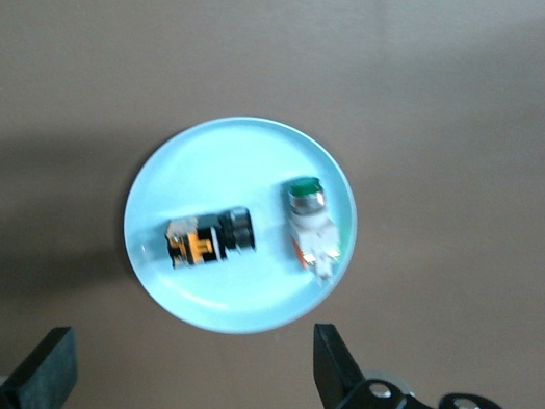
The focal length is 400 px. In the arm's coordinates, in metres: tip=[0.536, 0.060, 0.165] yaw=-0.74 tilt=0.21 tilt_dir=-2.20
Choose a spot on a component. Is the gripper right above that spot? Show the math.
Component: at (202, 238)
Going straight down, the gripper lands at: (205, 196)
Gap right in the image: about -0.002 m
Gap up in the image: about -0.022 m
Image right, in the arm's axes = (cos(yaw), sin(yaw)) = (cos(-0.74), sin(-0.74)) = (0.738, -0.674)
Image up, in the arm's axes = (-sin(yaw), cos(yaw)) = (0.674, 0.738)
Move = gap right * image right + gap up * image up = -0.002 * (0.738, -0.674) + (-0.022) * (0.674, 0.738) = (-0.016, -0.015) m
Target = tip + move = (0.536, 0.060) + (-0.016, -0.015) = (0.520, 0.045) m
Distance to move = sqrt((-0.016)^2 + (-0.015)^2) = 0.022 m
Lined up (within 0.02 m)? 0.022 >= 0.02, so no
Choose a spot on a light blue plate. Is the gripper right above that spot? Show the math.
Light blue plate: at (225, 163)
Going straight down, the gripper lands at: (205, 196)
Gap right in the image: about 0.017 m
Gap up in the image: about 0.028 m
Image right, in the arm's axes = (cos(yaw), sin(yaw)) = (cos(-0.74), sin(-0.74)) = (0.738, -0.674)
Image up, in the arm's axes = (-sin(yaw), cos(yaw)) = (0.674, 0.738)
Move = gap right * image right + gap up * image up = 0.017 * (0.738, -0.674) + 0.028 * (0.674, 0.738) = (0.031, 0.009) m
Target = tip + move = (0.536, 0.060) + (0.031, 0.009) = (0.567, 0.069) m
Distance to move = sqrt(0.031^2 + 0.009^2) = 0.032 m
Lined up (within 0.02 m)? 0.032 >= 0.02, so no
